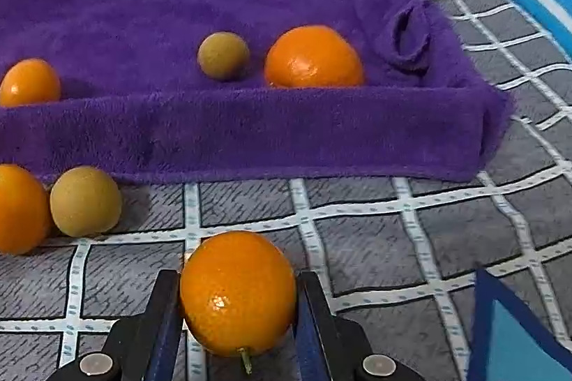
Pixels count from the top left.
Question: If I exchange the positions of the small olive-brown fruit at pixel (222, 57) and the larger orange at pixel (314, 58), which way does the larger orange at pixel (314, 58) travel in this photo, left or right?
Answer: left

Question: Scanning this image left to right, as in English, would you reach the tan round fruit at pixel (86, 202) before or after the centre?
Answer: before

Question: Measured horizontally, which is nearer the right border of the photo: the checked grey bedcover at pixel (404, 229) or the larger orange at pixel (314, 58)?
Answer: the checked grey bedcover

